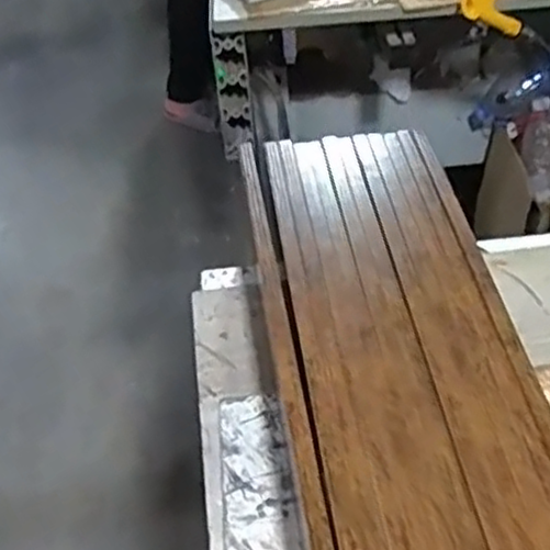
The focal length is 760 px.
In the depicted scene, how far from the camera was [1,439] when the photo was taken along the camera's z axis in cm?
175.8

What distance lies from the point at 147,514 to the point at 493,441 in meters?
1.203

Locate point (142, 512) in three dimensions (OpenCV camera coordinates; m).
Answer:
(-0.266, 0.474, 1.528)

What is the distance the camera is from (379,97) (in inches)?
63.47

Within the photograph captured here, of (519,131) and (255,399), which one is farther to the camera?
(519,131)

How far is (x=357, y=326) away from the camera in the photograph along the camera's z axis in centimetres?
51.5

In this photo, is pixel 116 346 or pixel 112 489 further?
pixel 116 346

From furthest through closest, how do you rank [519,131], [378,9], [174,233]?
[174,233]
[519,131]
[378,9]

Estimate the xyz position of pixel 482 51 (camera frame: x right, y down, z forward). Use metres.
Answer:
(0.426, -0.460, 1.558)

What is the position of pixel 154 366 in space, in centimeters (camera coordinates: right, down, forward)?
(-28.8, 21.7, 181.3)

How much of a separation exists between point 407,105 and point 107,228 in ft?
3.283

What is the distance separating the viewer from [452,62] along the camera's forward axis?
1.574 m

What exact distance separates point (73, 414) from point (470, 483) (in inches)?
58.32

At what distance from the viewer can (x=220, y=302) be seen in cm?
66.0

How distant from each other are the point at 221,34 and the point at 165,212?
3.538 ft

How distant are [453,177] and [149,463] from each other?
0.941m

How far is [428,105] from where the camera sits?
1637 mm

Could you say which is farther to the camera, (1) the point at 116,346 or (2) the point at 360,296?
(1) the point at 116,346

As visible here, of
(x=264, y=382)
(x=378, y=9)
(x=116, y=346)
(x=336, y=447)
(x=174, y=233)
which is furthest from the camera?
(x=174, y=233)

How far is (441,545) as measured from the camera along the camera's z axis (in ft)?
1.313

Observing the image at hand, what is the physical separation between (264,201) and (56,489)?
1217 mm

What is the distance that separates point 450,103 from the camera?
1.628 metres

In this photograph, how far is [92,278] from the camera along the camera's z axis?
2.059 m
